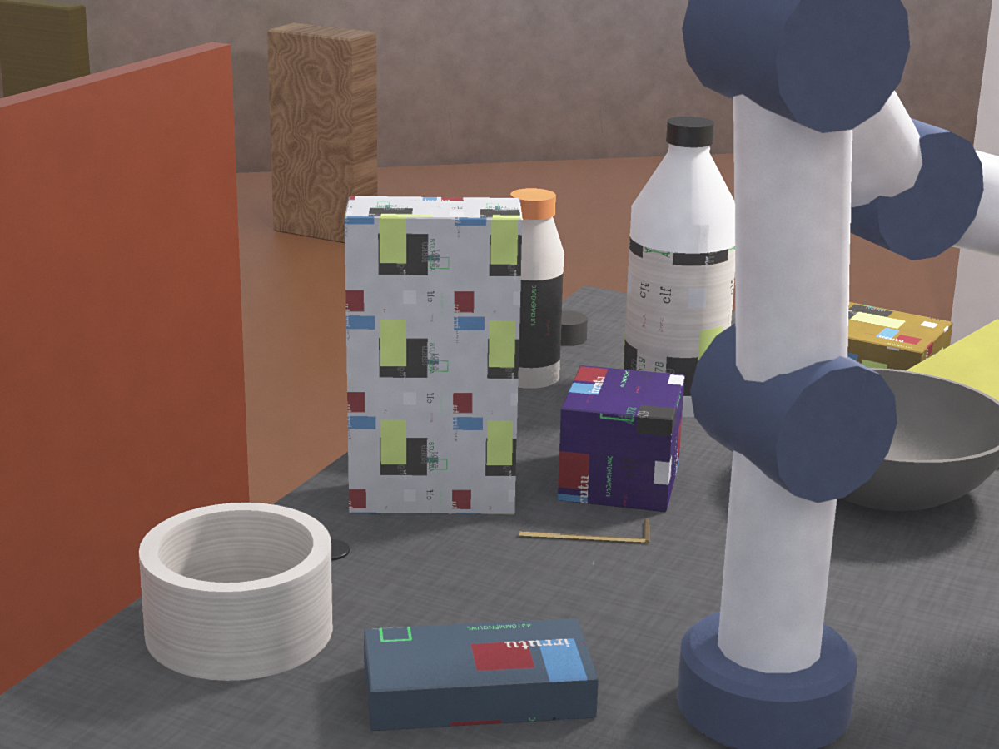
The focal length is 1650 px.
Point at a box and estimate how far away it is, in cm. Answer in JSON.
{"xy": [620, 438], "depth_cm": 94.7}
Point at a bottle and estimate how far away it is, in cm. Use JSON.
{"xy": [539, 290], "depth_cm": 110.5}
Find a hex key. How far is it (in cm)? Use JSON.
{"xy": [592, 537], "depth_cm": 92.3}
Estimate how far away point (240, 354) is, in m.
1.53
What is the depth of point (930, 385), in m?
1.03
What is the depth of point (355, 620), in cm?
83.9
